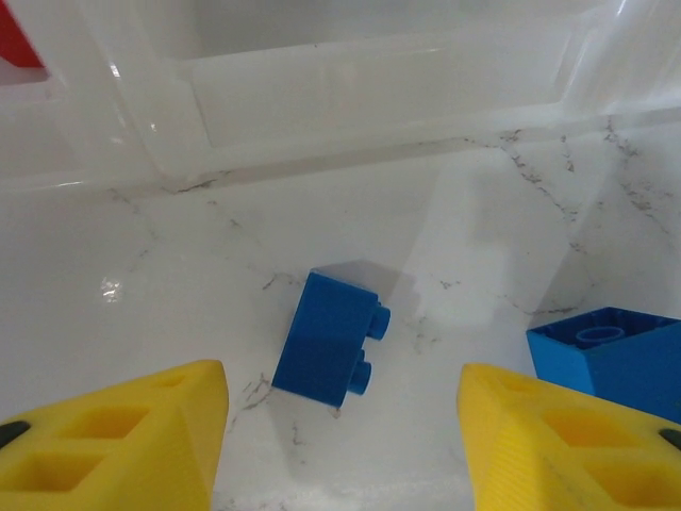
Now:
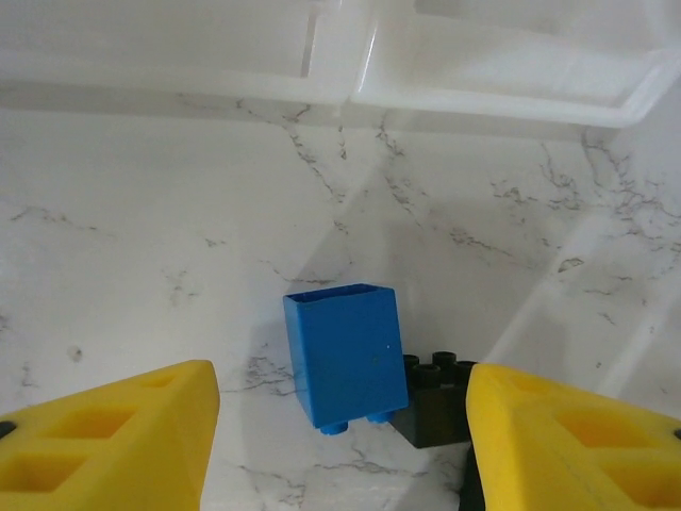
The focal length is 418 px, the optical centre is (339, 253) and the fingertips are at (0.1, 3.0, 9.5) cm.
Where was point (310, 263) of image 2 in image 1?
[549, 292]
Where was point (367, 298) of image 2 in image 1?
[666, 336]
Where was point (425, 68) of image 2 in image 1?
out of view
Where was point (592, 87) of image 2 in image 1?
out of view
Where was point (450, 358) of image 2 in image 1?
out of view
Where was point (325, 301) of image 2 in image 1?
[612, 344]
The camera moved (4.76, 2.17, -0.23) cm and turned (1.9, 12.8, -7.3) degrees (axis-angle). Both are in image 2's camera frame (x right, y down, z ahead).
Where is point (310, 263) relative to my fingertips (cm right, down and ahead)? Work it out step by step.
Match in image 1: (549, 292)
Lens distortion: small
Without the rotation = (549, 292) rotated by (-1.9, -12.8, 7.3) degrees = (436, 321)
Parallax in x = 436 - 310 = 126 px
Pixels from centre = 436 - 339 = 97 px
Depth = (focal length * move right - pixels from centre * move ahead) / parallax = (418 * 4.76 - 97 * (-0.23)) / 126 = (1989.68 - (-22.31)) / 126 = 2011.99 / 126 = 16.0 cm
Right of the camera = (x - centre x) * depth / focal length = (310 - 339) * 16.0 / 418 = -1.1 cm
Down from the camera = (y - centre y) * depth / focal length = (263 - 253) * 16.0 / 418 = 0.4 cm
Offset = (right, down, depth) - fingertips = (-1.1, 0.4, 16.0) - (0.1, 3.0, 9.5) = (-1.2, -2.6, 6.5) cm
Between the fingers? no
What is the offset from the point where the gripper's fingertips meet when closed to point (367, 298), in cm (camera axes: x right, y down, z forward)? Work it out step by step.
Match in image 1: (666, 336)
Lens distortion: small
Without the rotation = (666, 336) rotated by (-1.9, -12.8, 7.3) degrees = (526, 370)
Parallax in x = 526 - 367 = 159 px
Pixels from centre = 526 - 339 = 187 px
Depth = (focal length * move right - pixels from centre * move ahead) / parallax = (418 * 4.76 - 187 * (-0.23)) / 159 = (1989.68 - (-43.01)) / 159 = 2032.69 / 159 = 12.8 cm
Right of the camera = (x - centre x) * depth / focal length = (367 - 339) * 12.8 / 418 = 0.9 cm
Down from the camera = (y - centre y) * depth / focal length = (298 - 253) * 12.8 / 418 = 1.4 cm
Offset = (right, down, depth) - fingertips = (0.9, 1.4, 12.8) - (0.1, 3.0, 9.5) = (0.8, -1.6, 3.3) cm
Between the fingers? no
